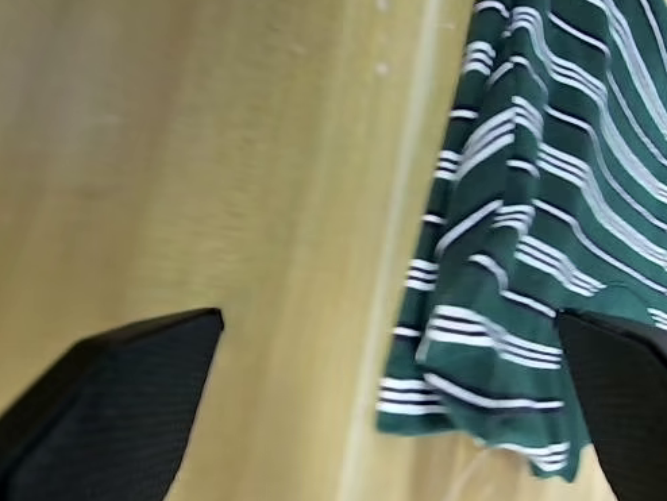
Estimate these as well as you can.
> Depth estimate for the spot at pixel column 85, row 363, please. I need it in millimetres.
About 61 millimetres.
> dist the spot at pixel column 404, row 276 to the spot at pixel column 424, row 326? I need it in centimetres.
About 2.2 centimetres.
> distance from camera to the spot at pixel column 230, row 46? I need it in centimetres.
About 14.0 centimetres.
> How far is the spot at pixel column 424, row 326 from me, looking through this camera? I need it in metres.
About 0.164 metres.
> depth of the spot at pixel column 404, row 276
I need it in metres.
About 0.166 metres.
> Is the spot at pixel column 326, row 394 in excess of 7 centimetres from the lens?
Yes.
